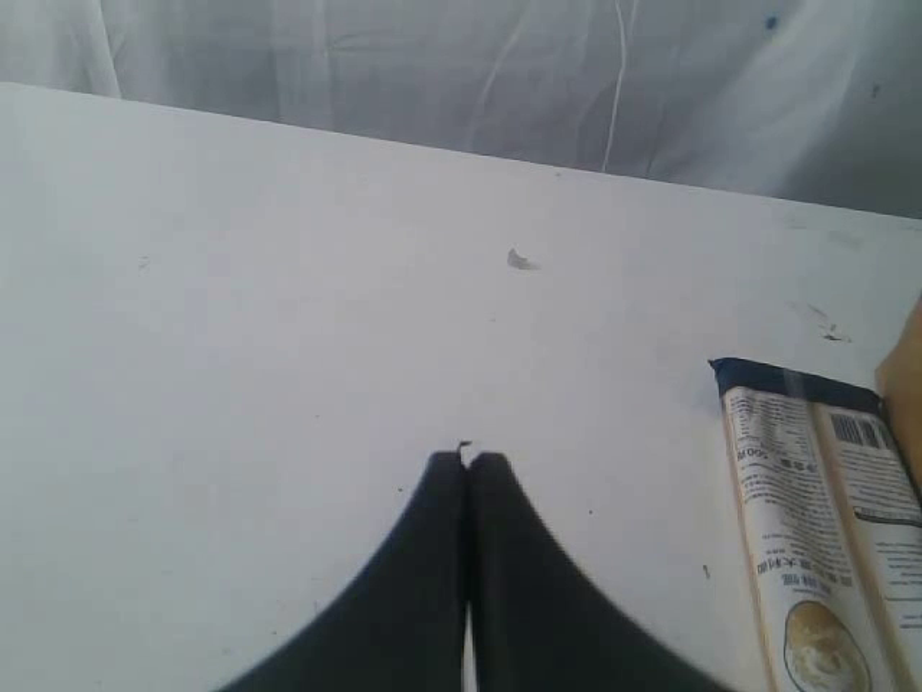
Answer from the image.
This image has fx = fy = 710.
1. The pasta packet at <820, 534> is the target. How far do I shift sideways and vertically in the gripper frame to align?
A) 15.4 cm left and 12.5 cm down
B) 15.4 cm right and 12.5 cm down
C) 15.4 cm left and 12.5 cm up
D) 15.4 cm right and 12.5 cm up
B
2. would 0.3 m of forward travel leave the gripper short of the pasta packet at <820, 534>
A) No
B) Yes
A
